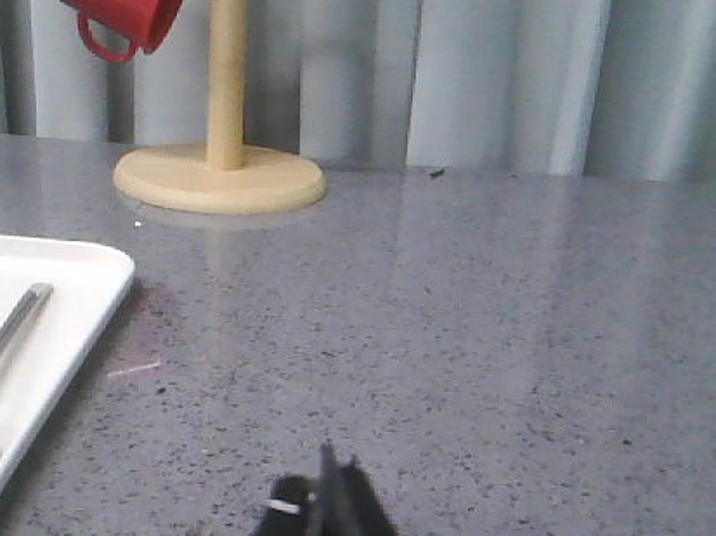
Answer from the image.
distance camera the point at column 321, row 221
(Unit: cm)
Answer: 55.0cm
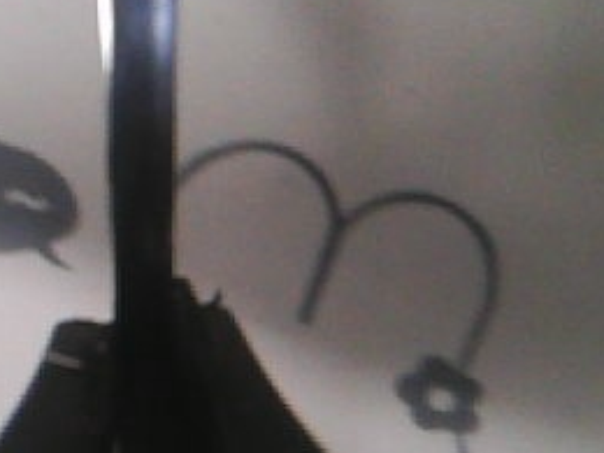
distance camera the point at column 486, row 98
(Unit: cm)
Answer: 15.5cm
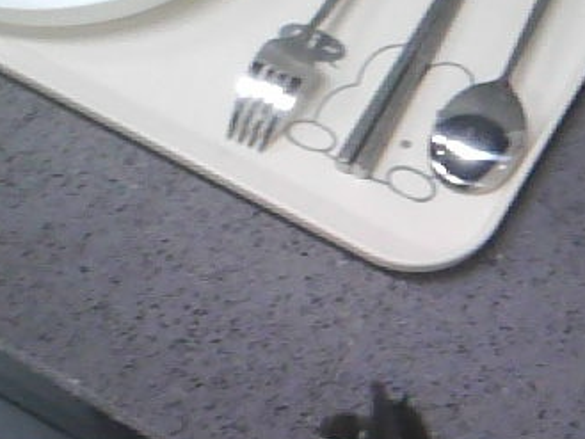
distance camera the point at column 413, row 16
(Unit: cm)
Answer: 39.2cm
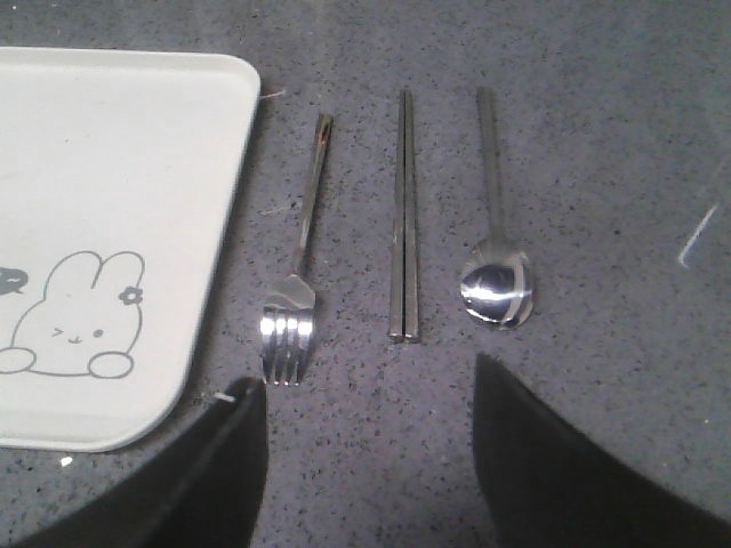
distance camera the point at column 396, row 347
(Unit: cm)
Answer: 26.6cm
